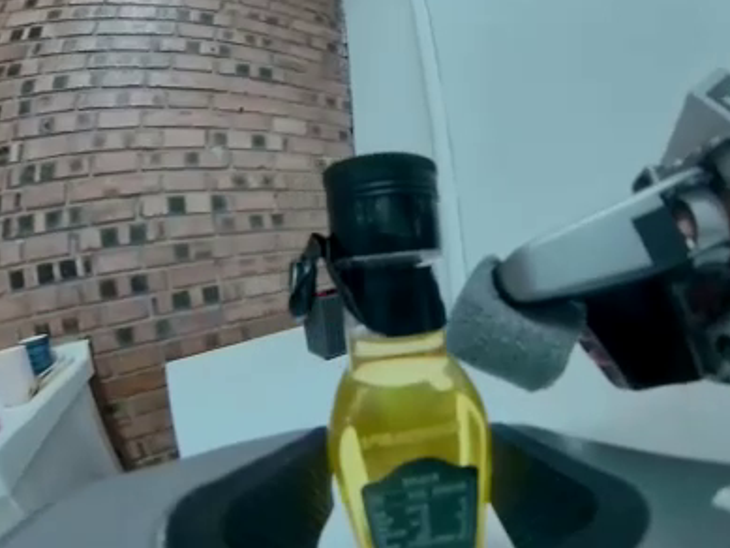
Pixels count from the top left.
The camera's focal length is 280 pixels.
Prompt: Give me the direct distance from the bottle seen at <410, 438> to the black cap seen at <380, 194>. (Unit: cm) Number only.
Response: 6.6

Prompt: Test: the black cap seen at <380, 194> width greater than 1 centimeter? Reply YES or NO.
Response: YES

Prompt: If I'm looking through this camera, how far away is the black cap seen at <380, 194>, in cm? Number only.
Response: 7.0

